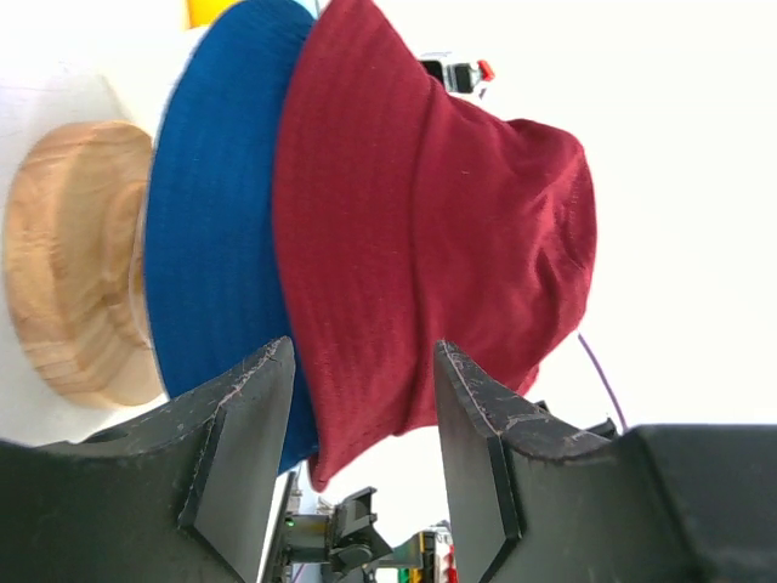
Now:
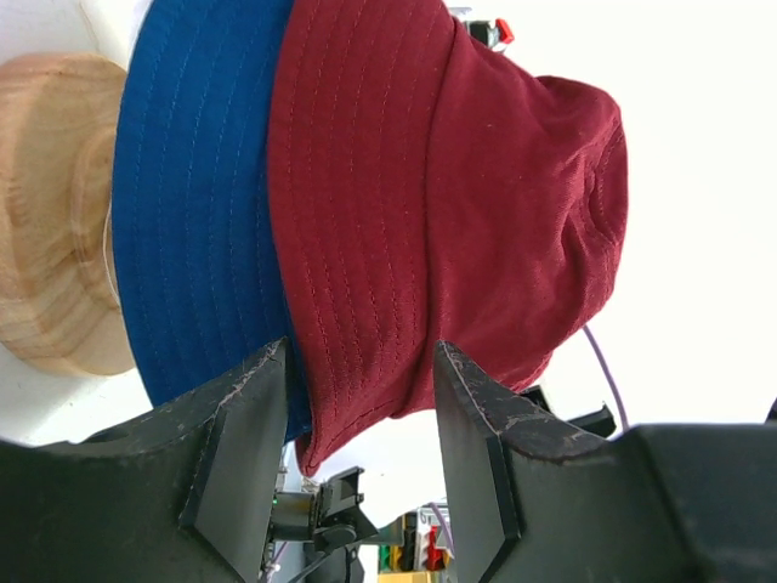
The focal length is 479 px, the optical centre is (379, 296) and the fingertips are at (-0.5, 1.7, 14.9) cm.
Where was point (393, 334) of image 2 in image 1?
[388, 359]
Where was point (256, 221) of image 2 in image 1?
[265, 266]
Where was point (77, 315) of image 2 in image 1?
[108, 353]
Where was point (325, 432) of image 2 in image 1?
[333, 448]
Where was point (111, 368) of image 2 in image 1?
[138, 399]
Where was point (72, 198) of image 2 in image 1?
[102, 250]
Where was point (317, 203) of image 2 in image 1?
[317, 249]
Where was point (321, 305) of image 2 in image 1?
[323, 337]
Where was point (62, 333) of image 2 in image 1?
[96, 369]
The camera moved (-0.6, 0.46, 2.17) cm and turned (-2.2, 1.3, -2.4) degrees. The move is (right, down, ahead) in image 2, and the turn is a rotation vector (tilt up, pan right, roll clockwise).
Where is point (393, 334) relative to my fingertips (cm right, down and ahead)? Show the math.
Match in image 1: (388, 359)
Lens distortion: small
Without the rotation = (388, 359) rotated by (2.2, -1.3, 2.4) degrees = (375, 340)
Shift in x = 375 - 393 = -18 px
Pixels from centre = 375 - 379 = -4 px
Depth = (focal length * move right - pixels from centre * move ahead) / shift = (479 * (-0.6) - (-4) * 2.17) / (-18) = (-287.4 - (-8.68)) / (-18) = -278.72 / (-18) = 15.5 cm
Right of the camera = (x - centre x) * depth / focal length = (393 - 379) * 15.5 / 479 = 0.5 cm
Down from the camera = (y - centre y) * depth / focal length = (334 - 296) * 15.5 / 479 = 1.2 cm
Offset = (right, down, depth) - fingertips = (0.5, 1.2, 15.5) - (-0.5, 1.7, 14.9) = (1.0, -0.5, 0.6) cm
Is that point where the fingertips would close? maybe
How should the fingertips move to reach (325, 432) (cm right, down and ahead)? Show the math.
Match in image 1: (333, 448)
Lens distortion: small
Without the rotation = (333, 448) rotated by (2.2, -1.3, 2.4) degrees = (317, 426)
Shift in x = 317 - 325 = -8 px, too small to triangulate
Depth by eye ≈ 16.0 cm
Right of the camera = (x - centre x) * depth / focal length = (325 - 379) * 16.0 / 479 = -1.8 cm
Down from the camera = (y - centre y) * depth / focal length = (432 - 296) * 16.0 / 479 = 4.5 cm
Offset = (right, down, depth) - fingertips = (-1.8, 4.5, 16.0) - (-0.5, 1.7, 14.9) = (-1.3, 2.8, 1.1) cm
Is that point where the fingertips would close? no
